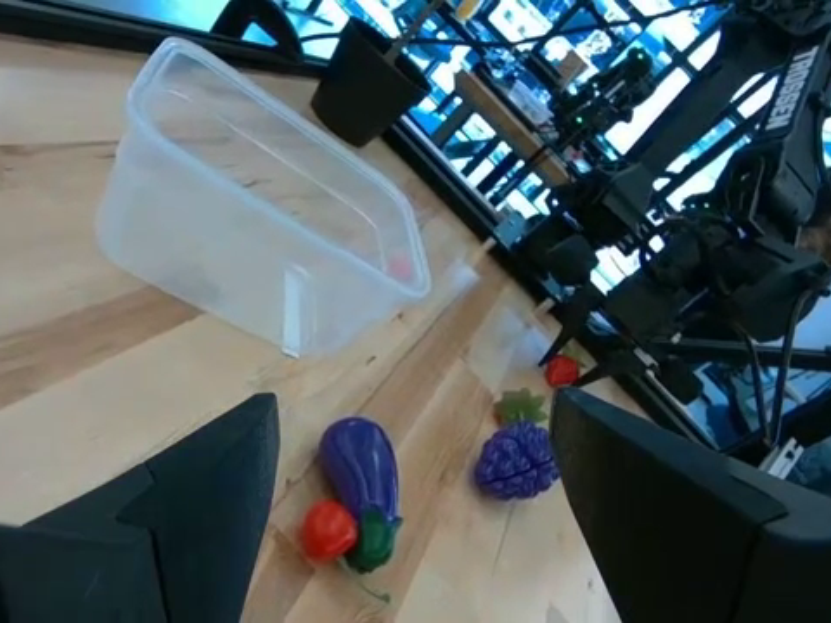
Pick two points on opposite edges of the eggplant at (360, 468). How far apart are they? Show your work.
True size ≈ 7.2 cm
Endpoints: (347, 417), (384, 563)
Apparent size = √((384 - 347)² + (563 - 417)²) = 151 px
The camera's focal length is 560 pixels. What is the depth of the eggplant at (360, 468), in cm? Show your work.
Depth = focal length × true size / apparent size = 560 × 7.2 / 151 = 26.7 cm
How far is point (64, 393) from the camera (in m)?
0.224
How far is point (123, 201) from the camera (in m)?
0.255
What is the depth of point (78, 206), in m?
0.295
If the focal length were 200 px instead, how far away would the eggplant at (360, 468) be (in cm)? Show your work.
Depth = focal length × true size / apparent size = 200 × 7.2 / 151 = 9.5 cm
